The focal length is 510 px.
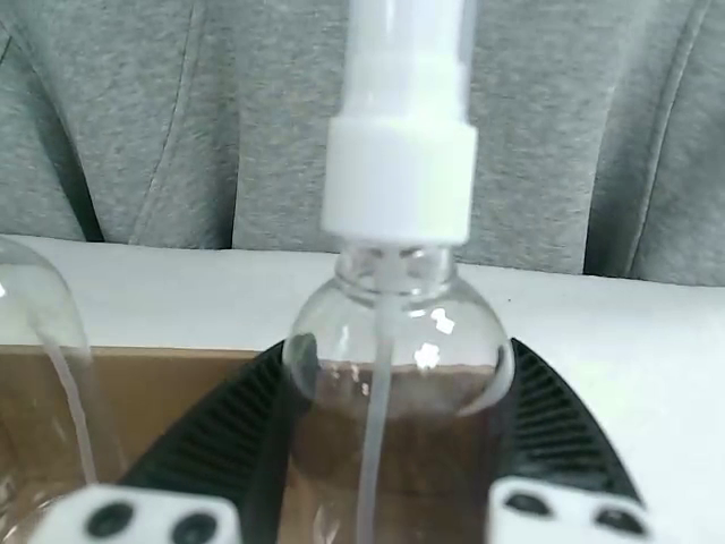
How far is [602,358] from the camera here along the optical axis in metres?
0.242

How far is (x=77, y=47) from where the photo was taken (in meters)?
0.295

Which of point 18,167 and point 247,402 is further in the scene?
point 18,167

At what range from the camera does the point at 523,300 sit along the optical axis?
0.930 ft

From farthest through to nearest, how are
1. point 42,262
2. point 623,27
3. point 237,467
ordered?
point 42,262 → point 623,27 → point 237,467

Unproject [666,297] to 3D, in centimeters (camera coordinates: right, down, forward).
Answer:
(16.4, 1.4, 28.6)

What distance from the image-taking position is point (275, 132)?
295 millimetres

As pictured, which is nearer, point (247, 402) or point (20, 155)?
point (247, 402)

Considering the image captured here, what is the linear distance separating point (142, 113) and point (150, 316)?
125 mm

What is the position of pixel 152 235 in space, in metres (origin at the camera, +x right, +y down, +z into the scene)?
(-0.155, -0.026, 0.360)

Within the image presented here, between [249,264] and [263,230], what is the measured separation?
2.6 centimetres

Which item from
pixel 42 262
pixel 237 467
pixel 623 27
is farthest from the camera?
pixel 42 262

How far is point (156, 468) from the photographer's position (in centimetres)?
8.2

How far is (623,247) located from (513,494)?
0.935 feet

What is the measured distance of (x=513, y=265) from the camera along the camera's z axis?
1.060 ft

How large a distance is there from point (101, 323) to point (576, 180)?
0.889ft

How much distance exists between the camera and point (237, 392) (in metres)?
0.103

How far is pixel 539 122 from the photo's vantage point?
26.7 cm

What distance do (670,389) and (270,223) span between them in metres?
0.240

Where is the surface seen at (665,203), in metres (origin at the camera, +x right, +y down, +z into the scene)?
(0.168, -0.040, 0.295)

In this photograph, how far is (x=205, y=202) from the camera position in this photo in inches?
13.71

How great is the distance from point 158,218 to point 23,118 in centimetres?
10.3

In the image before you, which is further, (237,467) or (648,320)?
(648,320)
